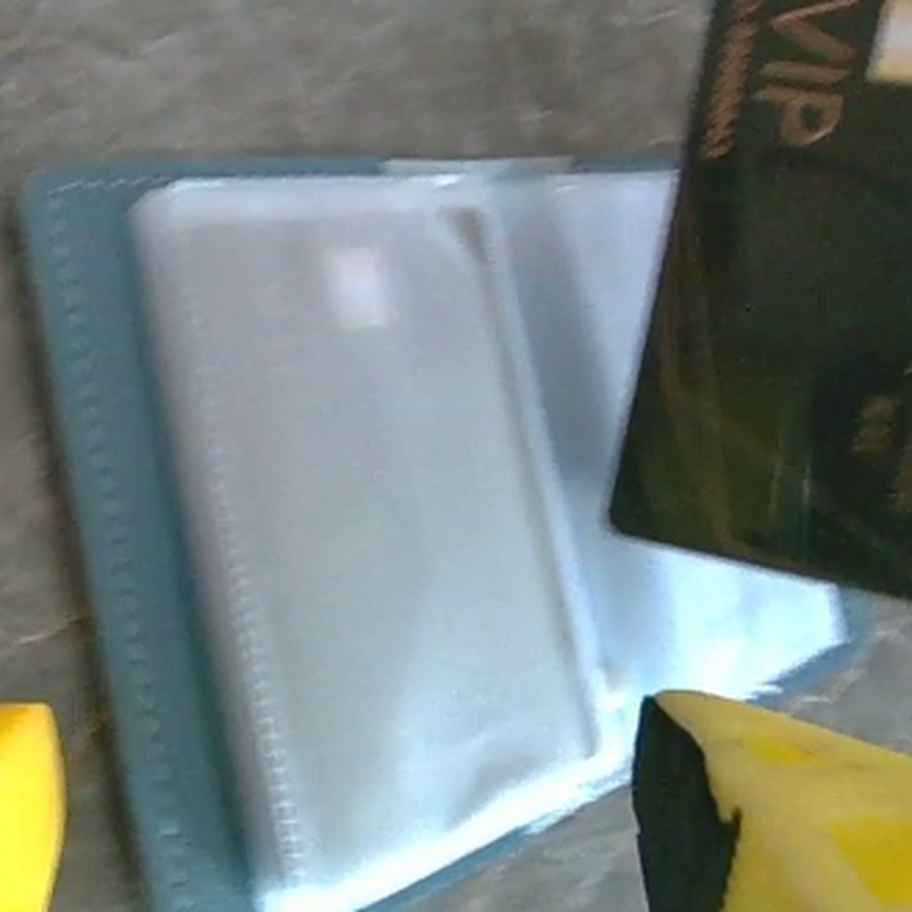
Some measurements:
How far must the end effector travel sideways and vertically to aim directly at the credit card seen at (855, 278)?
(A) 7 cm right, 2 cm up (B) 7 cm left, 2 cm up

A

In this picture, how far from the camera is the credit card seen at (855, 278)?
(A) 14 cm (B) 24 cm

A

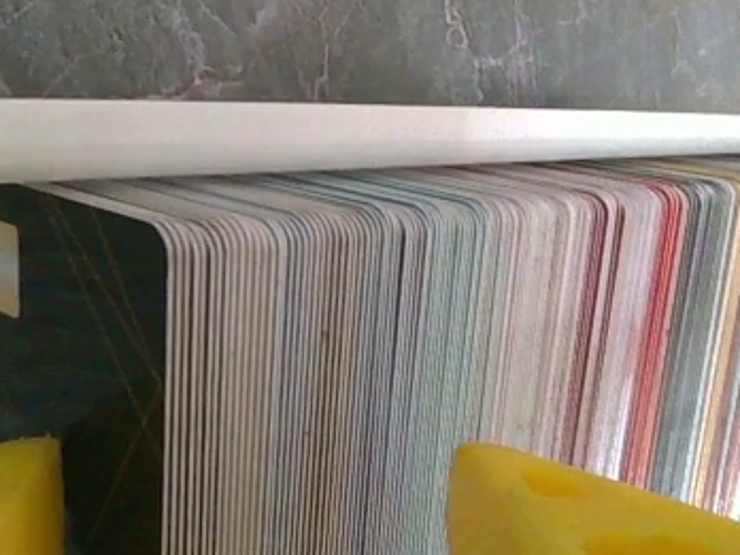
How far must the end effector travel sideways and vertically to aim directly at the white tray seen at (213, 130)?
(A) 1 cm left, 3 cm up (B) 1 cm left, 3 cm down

A

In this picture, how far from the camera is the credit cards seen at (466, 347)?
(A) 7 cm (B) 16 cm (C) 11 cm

C

